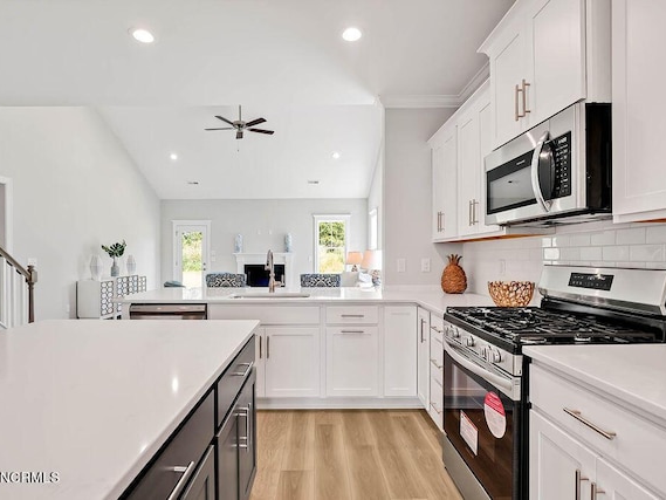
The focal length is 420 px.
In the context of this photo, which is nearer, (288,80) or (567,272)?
(567,272)

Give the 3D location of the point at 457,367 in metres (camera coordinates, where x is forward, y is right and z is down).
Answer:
(2.06, 0.61, 0.58)

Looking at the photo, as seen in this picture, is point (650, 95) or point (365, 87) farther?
point (365, 87)

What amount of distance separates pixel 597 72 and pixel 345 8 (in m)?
1.58

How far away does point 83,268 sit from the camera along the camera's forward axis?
6611mm

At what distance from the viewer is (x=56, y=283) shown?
590 cm

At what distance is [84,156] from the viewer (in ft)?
21.9

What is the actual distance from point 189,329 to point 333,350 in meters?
1.63

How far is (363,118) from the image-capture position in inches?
277

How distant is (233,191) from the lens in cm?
948

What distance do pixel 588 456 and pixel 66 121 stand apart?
728cm

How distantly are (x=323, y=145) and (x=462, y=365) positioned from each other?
6.45 meters

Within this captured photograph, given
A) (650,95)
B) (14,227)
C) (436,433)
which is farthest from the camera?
(14,227)

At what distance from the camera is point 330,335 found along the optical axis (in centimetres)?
318

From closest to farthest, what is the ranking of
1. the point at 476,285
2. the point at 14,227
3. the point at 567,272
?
the point at 567,272 → the point at 476,285 → the point at 14,227

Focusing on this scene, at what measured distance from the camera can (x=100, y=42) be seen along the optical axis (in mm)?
2833

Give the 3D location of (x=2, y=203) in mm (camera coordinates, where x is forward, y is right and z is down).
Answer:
(4974, -4011, -569)

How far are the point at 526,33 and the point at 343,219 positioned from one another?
318 inches

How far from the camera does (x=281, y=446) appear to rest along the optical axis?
8.61 ft

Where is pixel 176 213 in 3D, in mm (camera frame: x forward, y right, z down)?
(9860, -3746, -867)

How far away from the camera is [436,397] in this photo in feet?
8.65

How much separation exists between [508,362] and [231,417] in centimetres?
98

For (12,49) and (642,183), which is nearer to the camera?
(642,183)
